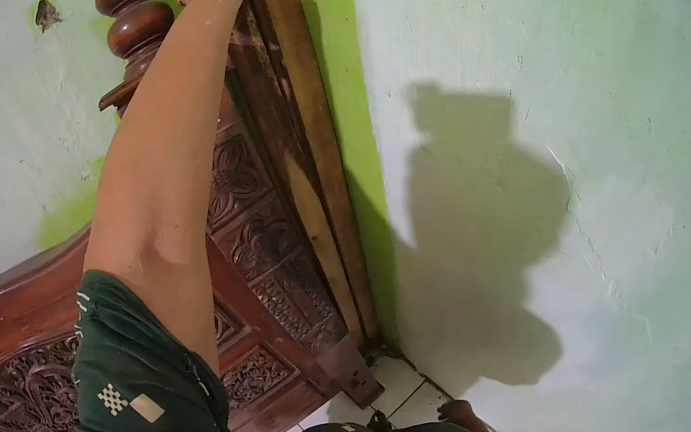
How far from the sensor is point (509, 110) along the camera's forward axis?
0.26 metres

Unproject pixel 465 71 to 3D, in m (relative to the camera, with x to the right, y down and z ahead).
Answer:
(0.132, -0.155, 0.268)

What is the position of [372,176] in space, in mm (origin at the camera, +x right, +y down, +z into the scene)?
(51, -75, 551)

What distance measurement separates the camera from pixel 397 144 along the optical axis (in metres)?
0.44

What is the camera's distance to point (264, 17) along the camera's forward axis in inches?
14.42

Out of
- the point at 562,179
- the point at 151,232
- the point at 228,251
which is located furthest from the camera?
the point at 228,251

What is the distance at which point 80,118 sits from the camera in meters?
0.29

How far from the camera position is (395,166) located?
1.562 ft

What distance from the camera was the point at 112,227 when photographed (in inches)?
5.13

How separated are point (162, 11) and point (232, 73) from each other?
0.569 ft

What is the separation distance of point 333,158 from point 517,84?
40.3 centimetres

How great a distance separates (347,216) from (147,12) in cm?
59.2

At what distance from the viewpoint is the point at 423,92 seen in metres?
0.34

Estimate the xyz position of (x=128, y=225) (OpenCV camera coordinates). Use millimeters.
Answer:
(-126, 7, 135)

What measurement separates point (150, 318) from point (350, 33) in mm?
404

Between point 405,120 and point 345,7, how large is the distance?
18.3cm

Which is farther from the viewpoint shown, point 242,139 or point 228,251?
point 228,251

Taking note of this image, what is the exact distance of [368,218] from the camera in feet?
2.21

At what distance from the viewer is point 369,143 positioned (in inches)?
19.20

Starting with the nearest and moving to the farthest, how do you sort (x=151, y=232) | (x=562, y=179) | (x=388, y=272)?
(x=151, y=232) → (x=562, y=179) → (x=388, y=272)

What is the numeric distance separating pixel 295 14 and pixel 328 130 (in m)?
0.23

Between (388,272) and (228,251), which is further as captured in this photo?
(388,272)
